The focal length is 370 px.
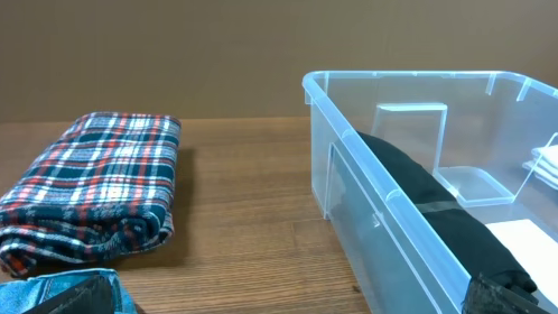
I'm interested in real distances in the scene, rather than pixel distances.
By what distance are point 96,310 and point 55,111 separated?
1.902ft

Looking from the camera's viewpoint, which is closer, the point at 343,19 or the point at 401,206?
the point at 401,206

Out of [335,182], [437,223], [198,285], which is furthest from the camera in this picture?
[335,182]

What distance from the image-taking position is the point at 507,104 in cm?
44.1

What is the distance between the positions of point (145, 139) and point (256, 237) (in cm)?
17.4

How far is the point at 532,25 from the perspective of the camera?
0.61 m

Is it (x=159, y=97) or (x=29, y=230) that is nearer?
(x=29, y=230)

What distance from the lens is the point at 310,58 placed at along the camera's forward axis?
58.5 cm

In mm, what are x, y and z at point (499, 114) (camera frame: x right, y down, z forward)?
(281, -54, 453)

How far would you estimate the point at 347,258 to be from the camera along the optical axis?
1.109 ft

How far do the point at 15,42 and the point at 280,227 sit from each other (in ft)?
1.50

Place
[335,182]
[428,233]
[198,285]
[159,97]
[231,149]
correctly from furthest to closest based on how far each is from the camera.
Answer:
[159,97] → [231,149] → [335,182] → [198,285] → [428,233]

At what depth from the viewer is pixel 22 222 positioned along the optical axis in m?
0.29

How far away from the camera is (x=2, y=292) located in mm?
218

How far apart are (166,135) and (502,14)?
0.57 m

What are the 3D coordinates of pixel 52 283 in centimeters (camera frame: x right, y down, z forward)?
(-14.0, 7.8, 22.5)

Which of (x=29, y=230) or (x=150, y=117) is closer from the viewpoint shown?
(x=29, y=230)

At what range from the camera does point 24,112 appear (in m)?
0.57

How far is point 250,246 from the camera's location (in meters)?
0.35

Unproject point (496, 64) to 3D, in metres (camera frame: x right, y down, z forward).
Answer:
(0.390, -0.165, 0.637)

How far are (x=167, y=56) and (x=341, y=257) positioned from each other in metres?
0.40

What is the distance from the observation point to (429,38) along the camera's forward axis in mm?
595

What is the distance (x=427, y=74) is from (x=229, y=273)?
309mm
